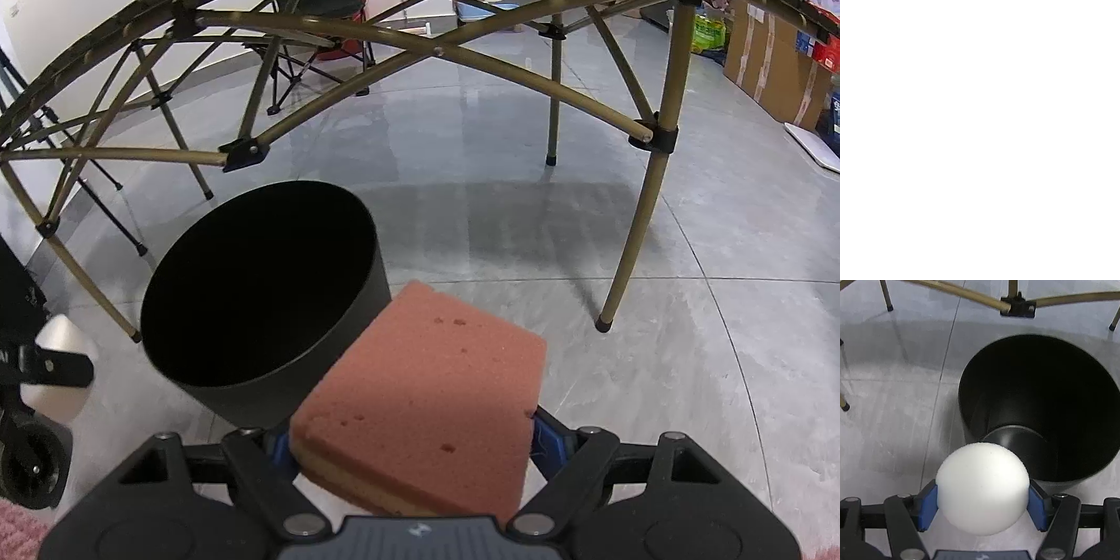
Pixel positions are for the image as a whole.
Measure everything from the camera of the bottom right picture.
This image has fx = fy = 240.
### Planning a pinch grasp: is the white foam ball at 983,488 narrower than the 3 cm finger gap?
No.

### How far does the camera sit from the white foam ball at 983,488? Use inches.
I'd estimate 4.8 in.

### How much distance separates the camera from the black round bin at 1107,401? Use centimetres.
31.1 cm from the camera.

